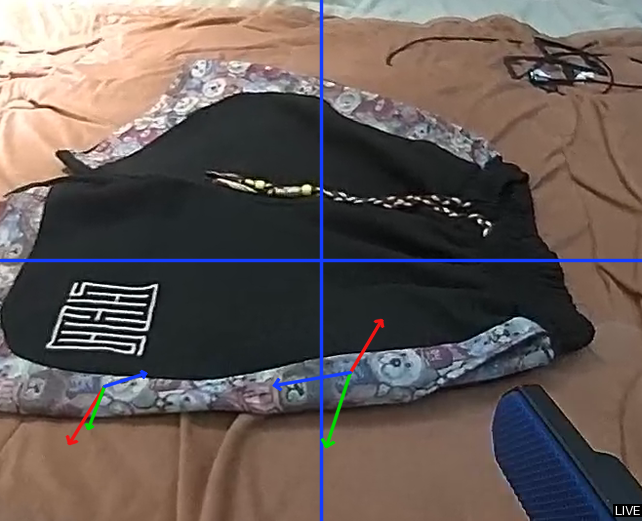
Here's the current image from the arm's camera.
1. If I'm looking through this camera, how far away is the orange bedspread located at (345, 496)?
~0.303 m.
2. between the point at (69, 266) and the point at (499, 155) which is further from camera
The point at (499, 155).
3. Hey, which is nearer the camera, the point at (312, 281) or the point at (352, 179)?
The point at (312, 281).
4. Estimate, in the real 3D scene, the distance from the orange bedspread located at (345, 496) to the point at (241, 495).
~0.053 m.
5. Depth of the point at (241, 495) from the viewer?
~0.300 m.
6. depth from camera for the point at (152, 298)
~0.399 m.
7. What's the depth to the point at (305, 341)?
~0.369 m.
